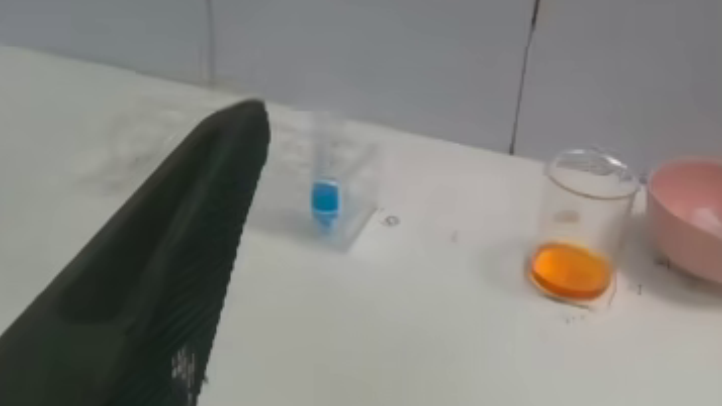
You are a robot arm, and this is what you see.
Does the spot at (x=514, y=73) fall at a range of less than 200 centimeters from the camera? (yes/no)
yes

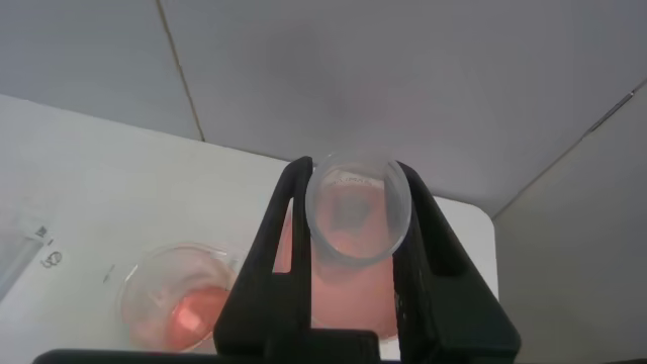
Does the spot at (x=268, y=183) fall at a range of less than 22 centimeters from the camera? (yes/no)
no

